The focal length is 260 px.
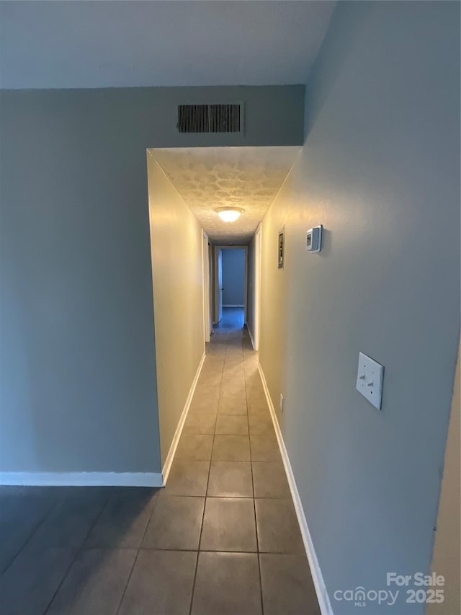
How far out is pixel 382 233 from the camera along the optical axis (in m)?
0.68

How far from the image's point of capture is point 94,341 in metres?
1.64

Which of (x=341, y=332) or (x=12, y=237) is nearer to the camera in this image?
(x=341, y=332)

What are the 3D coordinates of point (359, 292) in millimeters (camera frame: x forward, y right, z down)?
(810, 395, -47)

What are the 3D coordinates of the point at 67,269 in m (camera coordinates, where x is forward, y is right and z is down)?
(1.59, -0.98, -0.23)

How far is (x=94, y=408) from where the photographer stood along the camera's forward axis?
1.70m

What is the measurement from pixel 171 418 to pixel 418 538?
5.79 feet

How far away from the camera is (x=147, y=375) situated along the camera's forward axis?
1664 mm

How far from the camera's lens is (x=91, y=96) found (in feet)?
4.82

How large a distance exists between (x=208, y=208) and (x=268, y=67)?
1622 millimetres

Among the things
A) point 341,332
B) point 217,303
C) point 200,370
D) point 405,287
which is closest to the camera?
point 405,287

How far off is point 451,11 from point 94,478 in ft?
8.12

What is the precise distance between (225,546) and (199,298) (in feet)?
9.35

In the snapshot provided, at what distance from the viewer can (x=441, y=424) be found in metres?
0.48

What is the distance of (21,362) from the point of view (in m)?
1.66

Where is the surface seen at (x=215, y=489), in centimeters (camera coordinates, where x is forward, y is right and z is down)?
(170, -10, 118)

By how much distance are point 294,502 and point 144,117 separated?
2.40 meters

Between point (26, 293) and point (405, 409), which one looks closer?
point (405, 409)

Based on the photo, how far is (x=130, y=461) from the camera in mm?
1740

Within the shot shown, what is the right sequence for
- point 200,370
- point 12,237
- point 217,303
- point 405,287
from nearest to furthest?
1. point 405,287
2. point 12,237
3. point 200,370
4. point 217,303

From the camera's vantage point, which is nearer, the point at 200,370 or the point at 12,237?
the point at 12,237

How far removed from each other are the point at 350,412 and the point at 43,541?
1.73m

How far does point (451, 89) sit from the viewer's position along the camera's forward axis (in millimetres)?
450
